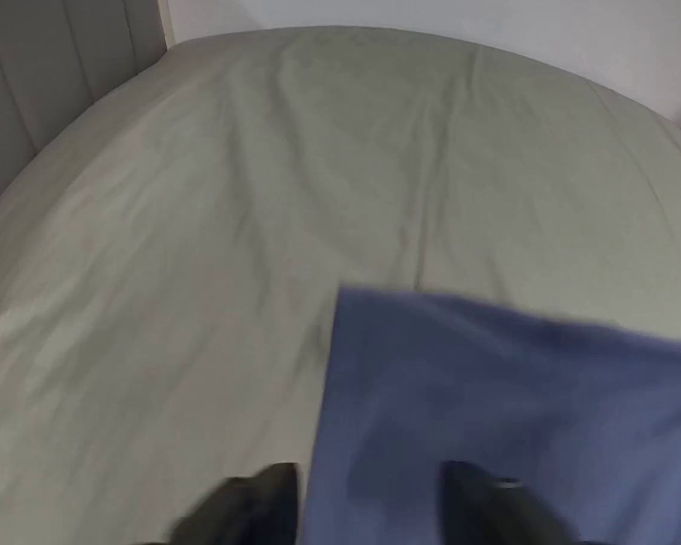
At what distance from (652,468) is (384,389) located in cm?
17.2

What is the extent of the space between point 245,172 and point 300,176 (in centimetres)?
4.6

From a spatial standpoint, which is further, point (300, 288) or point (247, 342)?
point (300, 288)

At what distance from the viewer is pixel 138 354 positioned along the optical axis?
0.17 metres

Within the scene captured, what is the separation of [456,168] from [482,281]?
123 millimetres

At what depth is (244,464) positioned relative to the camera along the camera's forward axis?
13.4cm

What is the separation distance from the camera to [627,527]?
0.10 meters

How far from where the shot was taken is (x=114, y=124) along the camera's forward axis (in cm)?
37.5

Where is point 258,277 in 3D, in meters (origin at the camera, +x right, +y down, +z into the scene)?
(-0.049, 0.002, 0.201)

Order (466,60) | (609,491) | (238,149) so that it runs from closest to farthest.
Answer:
(609,491) < (238,149) < (466,60)

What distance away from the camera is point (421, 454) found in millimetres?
136

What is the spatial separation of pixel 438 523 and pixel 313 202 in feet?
0.69

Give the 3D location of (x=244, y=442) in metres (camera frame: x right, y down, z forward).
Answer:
(-0.046, 0.077, 0.141)

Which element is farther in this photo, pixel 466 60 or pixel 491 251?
pixel 466 60

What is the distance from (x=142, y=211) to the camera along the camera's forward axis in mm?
245

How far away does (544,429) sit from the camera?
0.457ft

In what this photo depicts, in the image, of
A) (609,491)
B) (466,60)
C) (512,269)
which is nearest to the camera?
(609,491)

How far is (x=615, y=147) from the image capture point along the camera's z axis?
0.36 m

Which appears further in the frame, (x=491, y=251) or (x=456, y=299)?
(x=491, y=251)

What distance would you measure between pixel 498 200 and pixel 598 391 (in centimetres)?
16.3

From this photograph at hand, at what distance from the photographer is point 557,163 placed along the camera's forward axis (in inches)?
11.90

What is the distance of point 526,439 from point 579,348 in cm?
7.3

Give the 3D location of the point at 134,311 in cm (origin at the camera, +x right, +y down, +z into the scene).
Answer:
(-12.7, 2.0, 18.6)
